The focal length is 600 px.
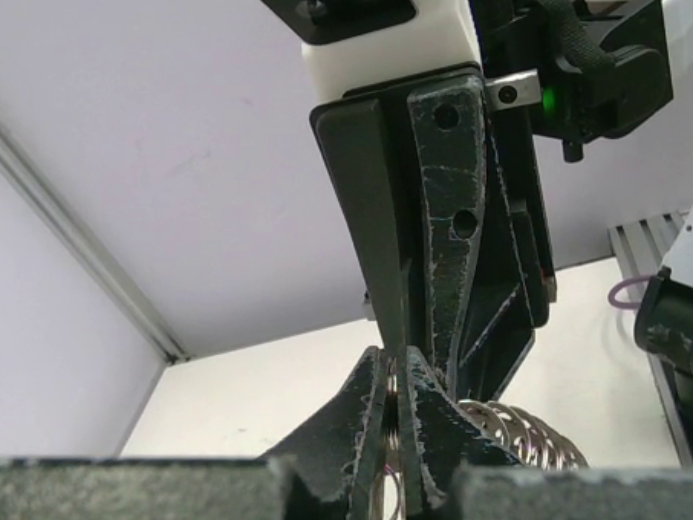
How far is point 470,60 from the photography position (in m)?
0.188

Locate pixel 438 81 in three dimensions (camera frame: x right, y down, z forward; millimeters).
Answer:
(28, -55, 185)

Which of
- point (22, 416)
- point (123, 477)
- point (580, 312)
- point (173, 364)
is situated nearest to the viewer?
point (123, 477)

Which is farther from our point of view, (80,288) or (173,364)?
(173,364)

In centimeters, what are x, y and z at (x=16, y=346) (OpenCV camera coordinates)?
(-42.0, 11.1, 79.3)

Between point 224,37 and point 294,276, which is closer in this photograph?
point 224,37

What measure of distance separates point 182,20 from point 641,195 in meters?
0.592

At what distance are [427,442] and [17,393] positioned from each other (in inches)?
32.42

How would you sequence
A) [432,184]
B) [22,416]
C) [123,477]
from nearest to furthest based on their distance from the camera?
[123,477] < [432,184] < [22,416]

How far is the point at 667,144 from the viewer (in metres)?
0.698

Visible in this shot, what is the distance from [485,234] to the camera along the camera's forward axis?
20.6cm

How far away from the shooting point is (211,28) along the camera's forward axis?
27.59 inches

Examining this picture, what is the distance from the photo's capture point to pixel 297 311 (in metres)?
0.942

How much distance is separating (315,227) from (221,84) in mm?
221

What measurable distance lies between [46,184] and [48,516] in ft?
3.084

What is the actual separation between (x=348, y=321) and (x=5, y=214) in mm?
492

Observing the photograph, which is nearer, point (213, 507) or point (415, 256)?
point (213, 507)

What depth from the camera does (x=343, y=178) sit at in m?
0.196

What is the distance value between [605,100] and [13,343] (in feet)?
2.528

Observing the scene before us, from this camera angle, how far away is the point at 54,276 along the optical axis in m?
0.877

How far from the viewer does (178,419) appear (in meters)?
0.857

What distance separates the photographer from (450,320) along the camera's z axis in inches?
7.25

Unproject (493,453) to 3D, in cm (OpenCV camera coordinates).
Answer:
(2.0, 2.7, 8.1)
